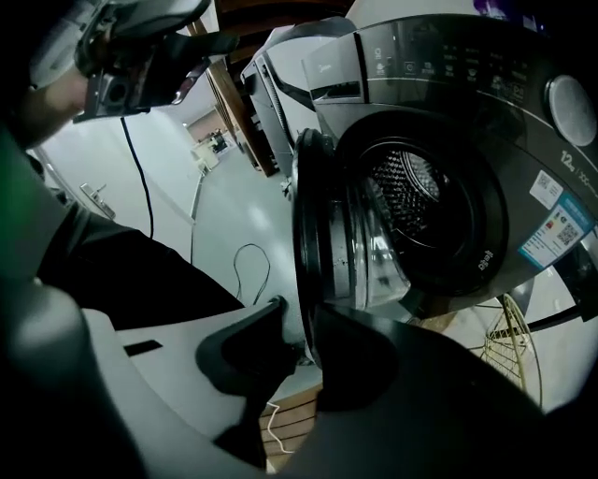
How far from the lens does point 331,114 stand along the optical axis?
11.28 inches

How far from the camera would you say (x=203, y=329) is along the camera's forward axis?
0.051 m

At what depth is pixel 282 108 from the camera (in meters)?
0.554

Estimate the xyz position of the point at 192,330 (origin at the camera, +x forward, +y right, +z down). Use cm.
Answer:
(4.8, -4.9, 4.3)

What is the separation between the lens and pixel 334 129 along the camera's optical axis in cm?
31.9

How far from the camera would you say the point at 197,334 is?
47 millimetres

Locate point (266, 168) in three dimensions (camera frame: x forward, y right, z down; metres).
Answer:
(1.605, -0.408, -0.818)

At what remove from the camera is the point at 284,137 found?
0.717 meters

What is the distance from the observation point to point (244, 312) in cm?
7.8

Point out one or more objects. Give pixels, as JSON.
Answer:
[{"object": "door", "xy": [313, 235]}]

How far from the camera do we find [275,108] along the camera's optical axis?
1.941 feet
